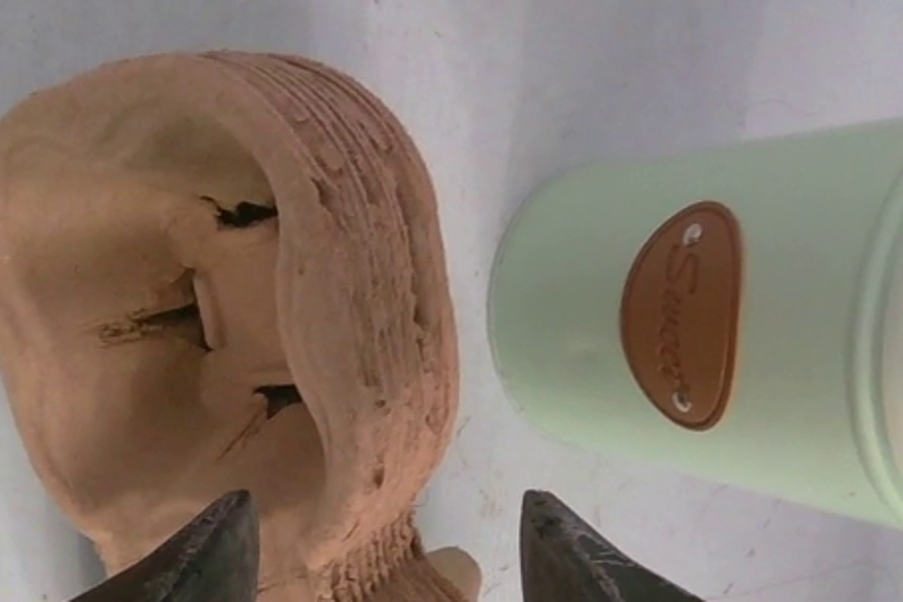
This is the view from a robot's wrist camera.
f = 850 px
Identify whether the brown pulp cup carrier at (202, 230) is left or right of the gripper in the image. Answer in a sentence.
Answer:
To reach the brown pulp cup carrier at (202, 230), the hand has to go left.
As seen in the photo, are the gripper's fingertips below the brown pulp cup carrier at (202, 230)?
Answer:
Yes.
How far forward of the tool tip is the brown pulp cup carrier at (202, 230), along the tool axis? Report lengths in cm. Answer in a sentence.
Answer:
Moving straight along its axis, the tool tip reaches the level of the brown pulp cup carrier at (202, 230) after 7.3 centimeters.
